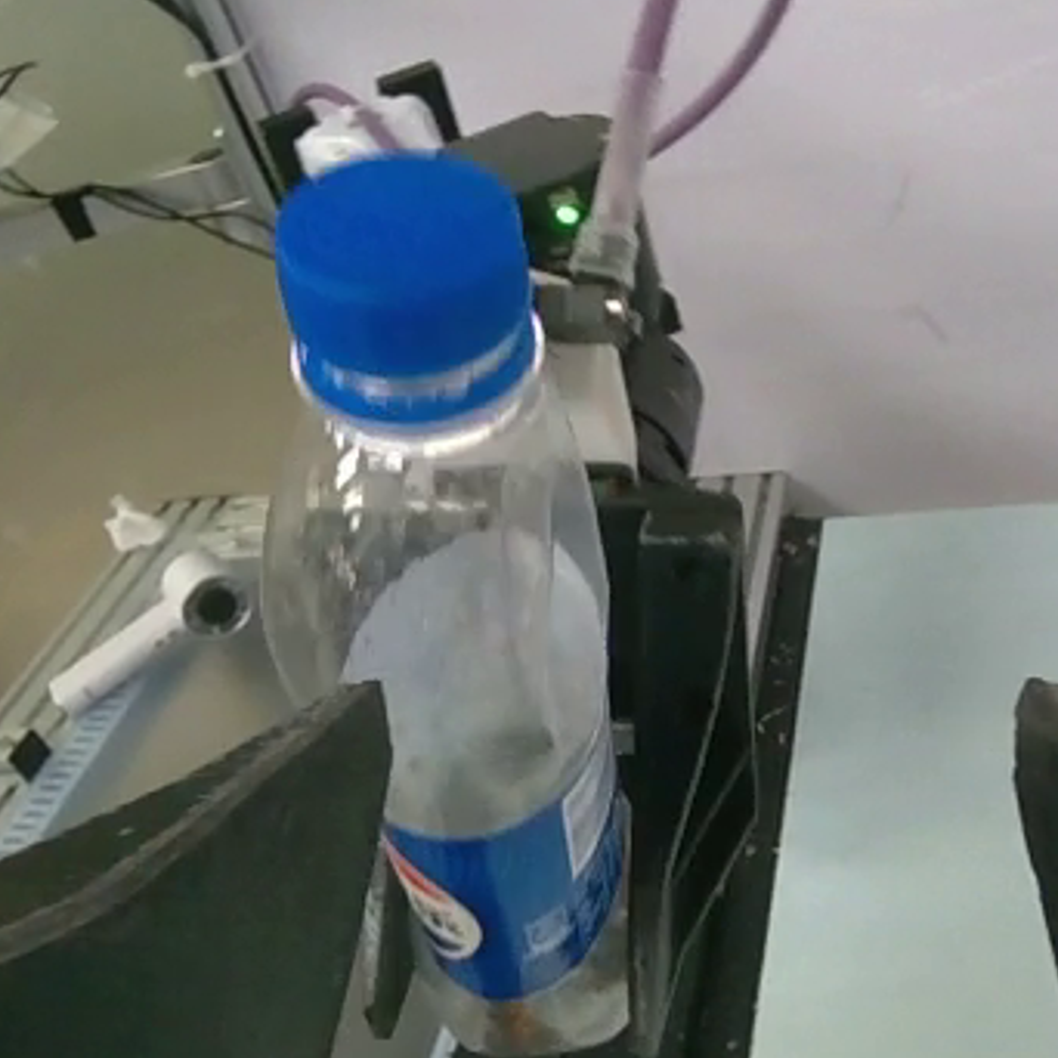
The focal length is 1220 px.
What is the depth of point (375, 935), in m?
0.28
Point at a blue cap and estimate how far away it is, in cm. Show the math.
Location: (403, 270)
Edge pixels: (384, 155), (428, 421)
Size in the image = sqrt((428 - 384)**2 + (421 - 155)**2) = 270 px
Physical size ~ 3.4 cm
Distance = focal length * physical size / size in the image = 1220 * 3.4 / 270 = 15.4 cm
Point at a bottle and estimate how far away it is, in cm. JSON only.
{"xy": [431, 539], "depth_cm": 16.8}
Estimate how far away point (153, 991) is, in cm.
8.7
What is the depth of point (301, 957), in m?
0.12
